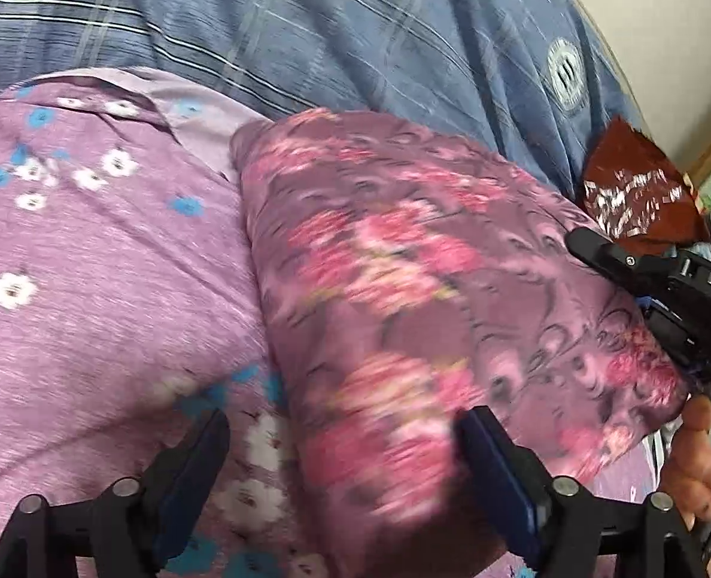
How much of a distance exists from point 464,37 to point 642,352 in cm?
38.6

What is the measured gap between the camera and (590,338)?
139mm

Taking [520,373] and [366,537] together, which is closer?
[366,537]

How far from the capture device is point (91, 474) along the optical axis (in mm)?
89

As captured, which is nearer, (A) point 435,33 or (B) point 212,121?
(B) point 212,121

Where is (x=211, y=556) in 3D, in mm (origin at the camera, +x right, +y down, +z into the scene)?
(-50, 92, 96)

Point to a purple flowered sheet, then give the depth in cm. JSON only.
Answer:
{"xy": [35, 293], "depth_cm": 11.8}

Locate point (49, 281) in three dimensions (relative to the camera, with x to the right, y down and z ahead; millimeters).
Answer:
(-139, -6, 126)

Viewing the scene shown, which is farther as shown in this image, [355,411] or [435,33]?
[435,33]

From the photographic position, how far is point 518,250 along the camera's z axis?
15.9 centimetres

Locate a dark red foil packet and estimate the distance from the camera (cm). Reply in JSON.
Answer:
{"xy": [634, 191], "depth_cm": 52.4}

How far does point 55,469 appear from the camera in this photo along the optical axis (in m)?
0.080

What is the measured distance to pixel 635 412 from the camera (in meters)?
0.124

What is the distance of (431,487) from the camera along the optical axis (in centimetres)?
9.4

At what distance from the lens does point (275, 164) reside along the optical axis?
8.31 inches

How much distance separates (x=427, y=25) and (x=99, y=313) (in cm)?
40.0

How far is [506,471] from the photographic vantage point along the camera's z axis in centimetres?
7.7

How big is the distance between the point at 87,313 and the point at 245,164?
5.97 inches

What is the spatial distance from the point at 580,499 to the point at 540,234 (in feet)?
0.468

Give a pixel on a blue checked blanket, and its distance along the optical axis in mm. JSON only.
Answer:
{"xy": [304, 12], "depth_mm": 270}
